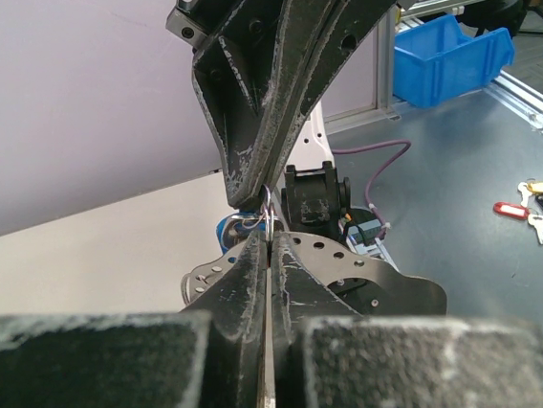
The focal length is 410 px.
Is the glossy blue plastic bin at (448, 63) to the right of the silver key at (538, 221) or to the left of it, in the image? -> Left
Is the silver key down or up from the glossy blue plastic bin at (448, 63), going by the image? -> Down
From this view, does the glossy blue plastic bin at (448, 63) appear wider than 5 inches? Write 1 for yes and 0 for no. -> 1
